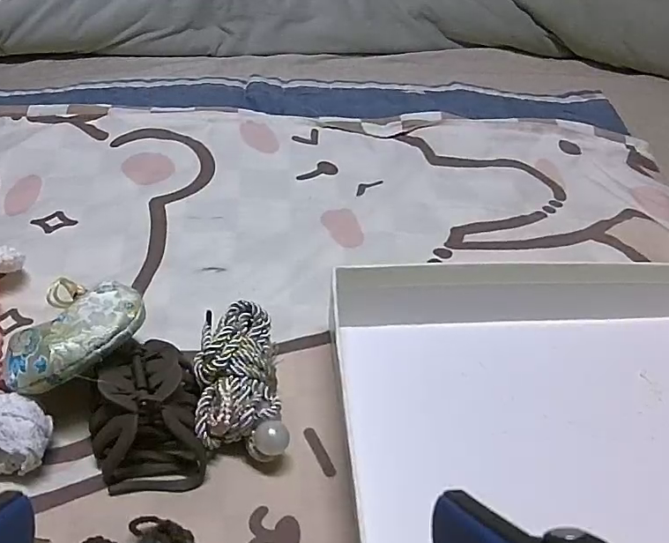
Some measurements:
**Looking at this photo, what's the depth of the empty white box at <578, 420>? A rough figure will do. It may not be in the frame, in which case answer null.**
Approximately 38 centimeters.

**Find the distance between point <172, 238> and the camera. A rough figure will do.**
The depth is 47 centimeters.

**pearl visible? Write 1 for yes and 0 for no.**
1

**distance from camera to point <301, 79>? A rough figure will do.**
I'd say 68 centimeters.

